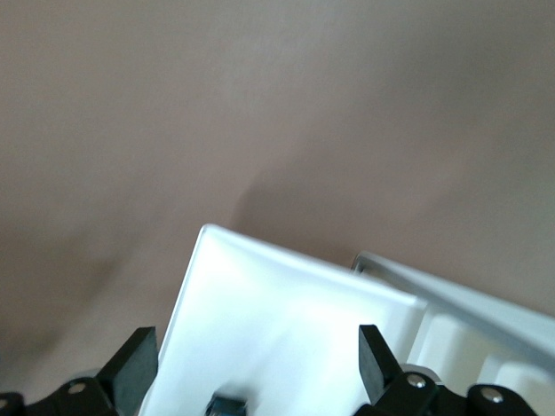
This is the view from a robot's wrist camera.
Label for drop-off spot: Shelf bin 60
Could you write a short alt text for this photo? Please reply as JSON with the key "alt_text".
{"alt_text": "Black robot gripper fingers above a white tray-like object against a plain brownish surface"}

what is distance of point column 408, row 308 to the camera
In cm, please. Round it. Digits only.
29

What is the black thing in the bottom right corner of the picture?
A gripper finger with screws

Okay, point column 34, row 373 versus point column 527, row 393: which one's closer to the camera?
point column 527, row 393

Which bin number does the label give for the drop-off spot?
The label gives shelf bin 60.

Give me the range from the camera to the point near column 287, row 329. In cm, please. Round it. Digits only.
33

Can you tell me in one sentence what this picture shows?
Black gripper fingers reach in from the bottom edge over a white tray-like object, with a plain brownish surface filling the rest of the view.

